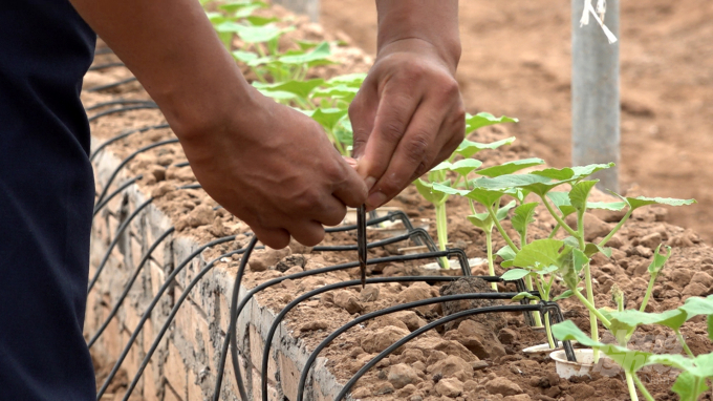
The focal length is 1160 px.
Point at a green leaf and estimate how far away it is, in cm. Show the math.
Pixel: (653, 201)
Edge pixels: (609, 191), (696, 203)
Size in the image = sqrt((696 - 609)^2 + (203 - 191)^2) = 88 px
True size ≈ 6.3 cm
Distance = focal length * true size / size in the image = 1160 * 6.3 / 88 = 83.0 cm
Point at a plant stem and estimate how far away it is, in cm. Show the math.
Pixel: (587, 281)
Edge pixels: (578, 210), (598, 361)
Size in the image = sqrt((598 - 578)^2 + (361 - 210)^2) = 152 px
True size ≈ 10.9 cm
Distance = focal length * true size / size in the image = 1160 * 10.9 / 152 = 83.2 cm
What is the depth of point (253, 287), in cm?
103.1
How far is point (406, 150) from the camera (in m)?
0.795
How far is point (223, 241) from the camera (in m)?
1.146
